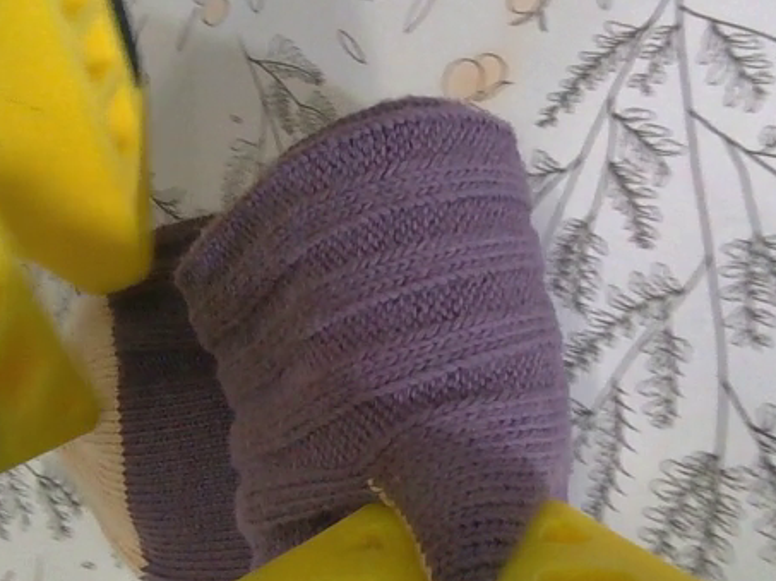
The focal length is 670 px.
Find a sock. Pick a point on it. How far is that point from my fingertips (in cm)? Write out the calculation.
Where the fingertips would meet: at (462, 543), depth ≈ 9.4 cm
Sock: at (372, 314), depth ≈ 8.9 cm
Ahead = object depth - fingertip depth = 8.9 - 9.4 = -0.5 cm
Right of the fingertips ≈ -1.2 cm
Down from the fingertips ≈ -3.2 cm
Distance = sqrt(ahead^2 + right^2 + down^2) = sqrt((-0.5)^2 + (-1.2)^2 + (-3.2)^2) = 3.5 cm
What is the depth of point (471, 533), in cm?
7.6
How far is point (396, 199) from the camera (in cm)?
9.2
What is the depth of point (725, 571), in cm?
10.7
